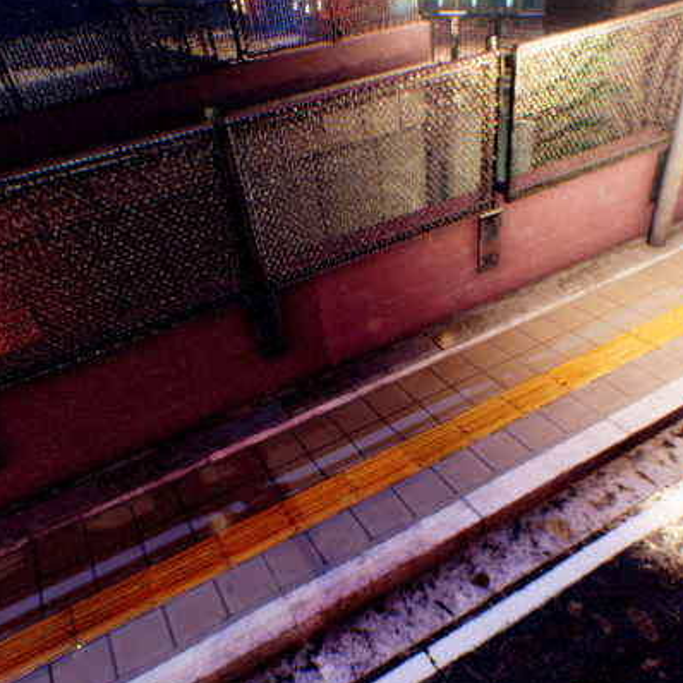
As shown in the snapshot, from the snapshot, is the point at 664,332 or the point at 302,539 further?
the point at 664,332

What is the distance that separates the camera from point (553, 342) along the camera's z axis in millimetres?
5092

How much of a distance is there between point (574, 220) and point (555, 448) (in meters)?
2.86

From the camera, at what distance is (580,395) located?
4.42m

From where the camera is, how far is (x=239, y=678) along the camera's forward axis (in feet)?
9.85

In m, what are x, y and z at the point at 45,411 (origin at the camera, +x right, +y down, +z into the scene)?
(-2.16, 0.54, 4.01)

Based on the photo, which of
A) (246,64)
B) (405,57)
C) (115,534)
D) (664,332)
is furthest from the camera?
(405,57)

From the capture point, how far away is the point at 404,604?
327 centimetres

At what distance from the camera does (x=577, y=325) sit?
527 cm

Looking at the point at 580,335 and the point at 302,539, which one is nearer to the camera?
the point at 302,539

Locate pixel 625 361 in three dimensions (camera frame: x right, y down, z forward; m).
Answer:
(2.44, 0.20, 4.70)

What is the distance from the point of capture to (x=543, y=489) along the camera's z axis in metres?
3.74

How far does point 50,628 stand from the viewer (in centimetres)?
324

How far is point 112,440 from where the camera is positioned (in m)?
4.36

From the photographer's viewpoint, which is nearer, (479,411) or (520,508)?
(520,508)

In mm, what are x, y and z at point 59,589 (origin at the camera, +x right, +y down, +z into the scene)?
(-1888, 1673, 3499)

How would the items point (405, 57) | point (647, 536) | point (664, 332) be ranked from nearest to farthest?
point (647, 536)
point (664, 332)
point (405, 57)

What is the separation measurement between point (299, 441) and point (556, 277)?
3417 mm

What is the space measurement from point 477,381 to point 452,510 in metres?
1.45

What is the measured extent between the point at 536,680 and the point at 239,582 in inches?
73.2

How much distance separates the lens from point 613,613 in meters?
3.06

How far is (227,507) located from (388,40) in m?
14.7

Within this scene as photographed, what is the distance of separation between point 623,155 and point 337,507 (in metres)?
4.35
